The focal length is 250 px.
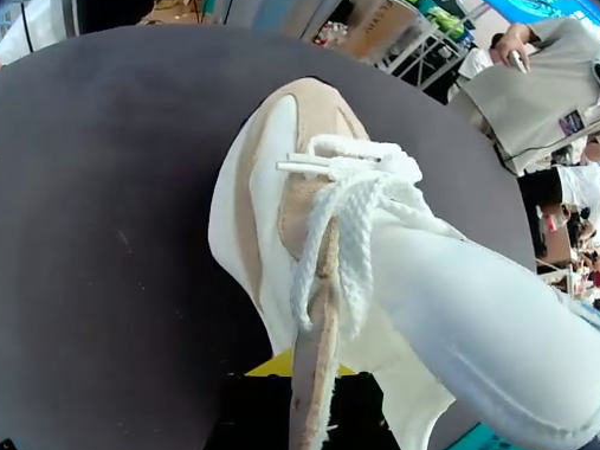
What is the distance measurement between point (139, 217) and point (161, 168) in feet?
0.156

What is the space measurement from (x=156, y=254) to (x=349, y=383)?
165mm

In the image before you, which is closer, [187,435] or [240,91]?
[187,435]

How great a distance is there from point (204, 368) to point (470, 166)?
0.542m

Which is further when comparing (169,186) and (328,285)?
(169,186)

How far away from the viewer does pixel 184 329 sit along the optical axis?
16.1 cm

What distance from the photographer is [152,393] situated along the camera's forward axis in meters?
0.133

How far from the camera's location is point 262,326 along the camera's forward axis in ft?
0.602

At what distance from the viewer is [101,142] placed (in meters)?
0.175

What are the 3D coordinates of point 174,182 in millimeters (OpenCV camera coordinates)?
(-106, -38, 193)

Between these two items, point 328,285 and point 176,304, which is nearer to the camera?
point 328,285

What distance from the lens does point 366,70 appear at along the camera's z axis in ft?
1.204

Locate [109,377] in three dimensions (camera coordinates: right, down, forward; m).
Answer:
(-0.149, 0.110, 0.123)

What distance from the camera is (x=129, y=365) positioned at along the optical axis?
0.134m

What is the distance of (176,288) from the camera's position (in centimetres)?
16.9

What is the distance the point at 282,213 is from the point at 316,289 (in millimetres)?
39

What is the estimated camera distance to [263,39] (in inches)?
11.81
